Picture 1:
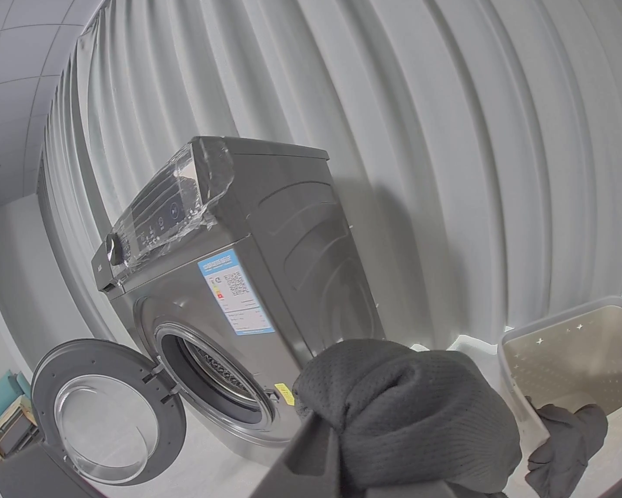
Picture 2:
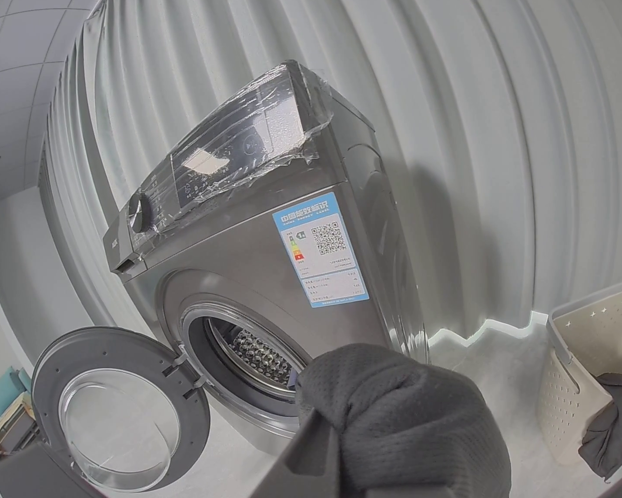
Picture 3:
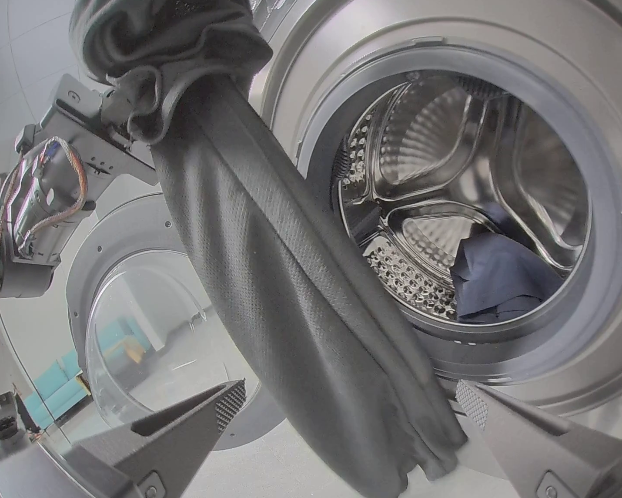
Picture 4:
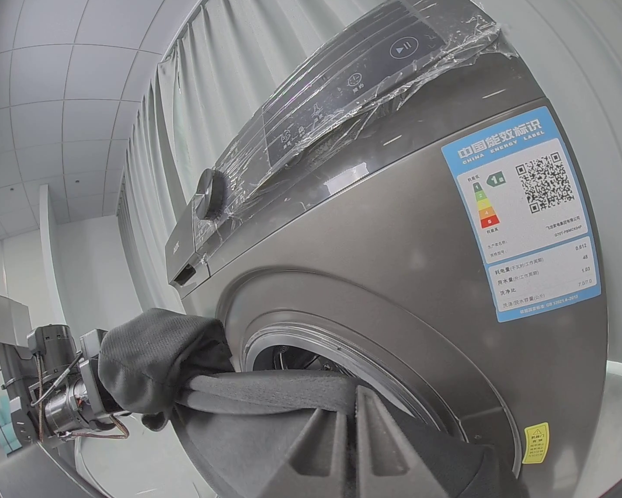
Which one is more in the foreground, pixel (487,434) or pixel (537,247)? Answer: That's pixel (537,247).
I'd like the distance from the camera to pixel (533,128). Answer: It's about 7.5 cm away.
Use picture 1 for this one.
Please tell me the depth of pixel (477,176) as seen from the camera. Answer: Around 52.0 cm.
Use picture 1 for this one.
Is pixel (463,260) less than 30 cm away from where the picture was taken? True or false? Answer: false
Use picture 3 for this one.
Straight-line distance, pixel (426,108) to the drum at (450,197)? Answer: Around 18.3 cm, point to point.
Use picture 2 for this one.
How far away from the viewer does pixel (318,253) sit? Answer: Its depth is about 21.8 cm.
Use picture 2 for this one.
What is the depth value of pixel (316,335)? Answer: Close to 26.6 cm.
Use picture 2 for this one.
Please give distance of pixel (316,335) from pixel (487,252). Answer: It's about 72.1 cm.
